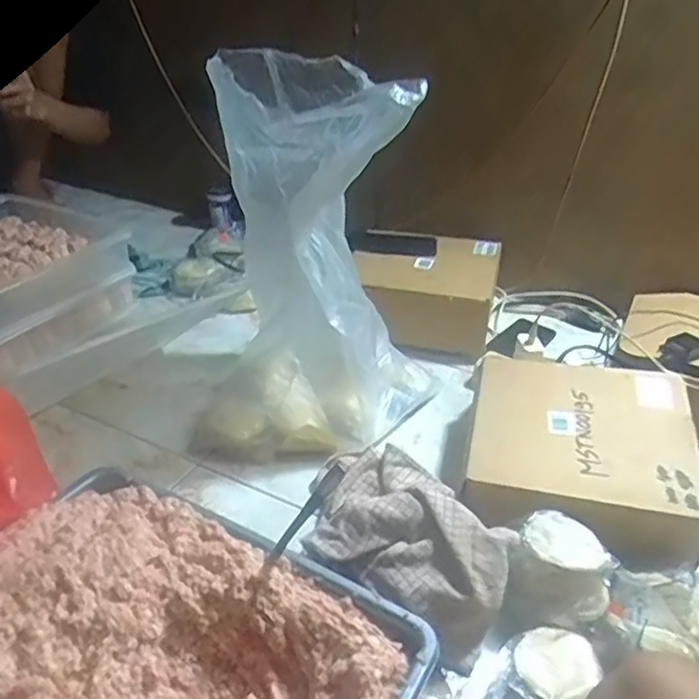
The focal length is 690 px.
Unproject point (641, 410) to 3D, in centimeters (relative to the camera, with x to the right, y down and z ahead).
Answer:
(35.7, 7.4, 84.1)

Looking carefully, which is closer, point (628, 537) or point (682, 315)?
point (628, 537)

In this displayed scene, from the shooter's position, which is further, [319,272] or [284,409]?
[284,409]

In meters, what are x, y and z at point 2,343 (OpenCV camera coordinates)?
(-0.470, -0.009, 0.932)

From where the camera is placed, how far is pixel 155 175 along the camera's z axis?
1.659 meters

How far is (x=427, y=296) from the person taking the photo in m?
1.112

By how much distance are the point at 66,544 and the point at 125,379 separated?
466 millimetres

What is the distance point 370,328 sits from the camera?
0.909m

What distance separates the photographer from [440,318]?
113.9cm

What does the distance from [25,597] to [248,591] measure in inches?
6.86

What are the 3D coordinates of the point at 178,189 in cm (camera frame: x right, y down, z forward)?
(-40.9, -38.4, 164.7)

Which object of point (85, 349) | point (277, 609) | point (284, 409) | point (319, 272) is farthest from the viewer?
point (85, 349)

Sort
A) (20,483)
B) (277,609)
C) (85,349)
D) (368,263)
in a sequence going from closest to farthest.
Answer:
1. (277,609)
2. (20,483)
3. (85,349)
4. (368,263)

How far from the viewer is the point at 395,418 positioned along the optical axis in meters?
0.956

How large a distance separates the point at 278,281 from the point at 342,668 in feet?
1.790

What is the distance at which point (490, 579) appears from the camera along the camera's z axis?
65.8 cm

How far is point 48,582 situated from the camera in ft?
1.818

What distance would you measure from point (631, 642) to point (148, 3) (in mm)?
1403

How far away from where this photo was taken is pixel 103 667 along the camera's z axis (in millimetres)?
524

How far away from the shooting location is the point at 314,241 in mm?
793

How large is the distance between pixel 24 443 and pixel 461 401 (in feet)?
2.060

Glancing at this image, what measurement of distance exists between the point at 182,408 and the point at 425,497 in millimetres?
438

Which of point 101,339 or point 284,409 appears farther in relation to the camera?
point 101,339
